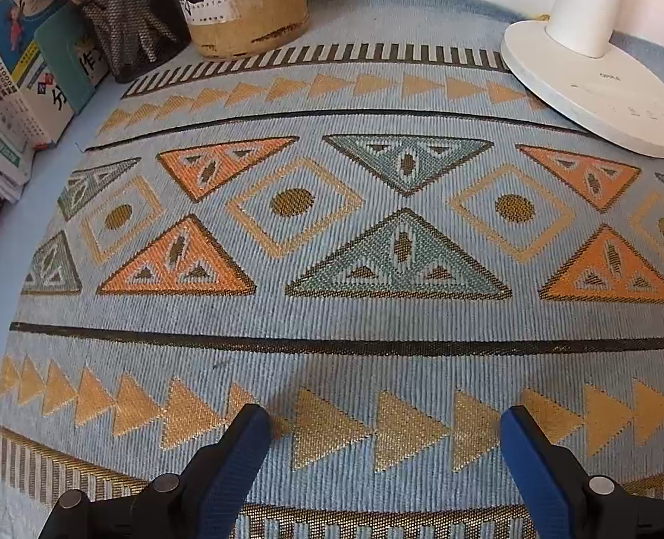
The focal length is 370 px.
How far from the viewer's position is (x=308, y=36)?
9.61 inches

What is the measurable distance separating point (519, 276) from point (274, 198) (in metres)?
0.112

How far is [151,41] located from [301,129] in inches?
7.80

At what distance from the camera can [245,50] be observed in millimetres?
231

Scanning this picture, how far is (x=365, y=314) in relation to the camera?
0.134m

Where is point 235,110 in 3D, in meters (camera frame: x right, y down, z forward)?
(-0.061, -0.097, 0.204)

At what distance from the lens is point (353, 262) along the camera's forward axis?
14.4 centimetres

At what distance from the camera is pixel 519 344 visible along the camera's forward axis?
12.1 cm

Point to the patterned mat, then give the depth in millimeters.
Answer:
[398, 333], 129 millimeters

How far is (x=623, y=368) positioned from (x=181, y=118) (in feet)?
0.906

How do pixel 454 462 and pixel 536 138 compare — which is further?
pixel 536 138

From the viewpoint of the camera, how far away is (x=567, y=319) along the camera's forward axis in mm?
122

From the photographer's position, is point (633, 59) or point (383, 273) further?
point (633, 59)

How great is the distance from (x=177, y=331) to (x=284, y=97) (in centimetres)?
14.7

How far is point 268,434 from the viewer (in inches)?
4.44

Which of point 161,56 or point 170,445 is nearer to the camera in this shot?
point 170,445

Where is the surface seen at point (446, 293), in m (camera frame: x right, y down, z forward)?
(0.043, 0.009, 0.134)

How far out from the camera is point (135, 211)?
17.6cm
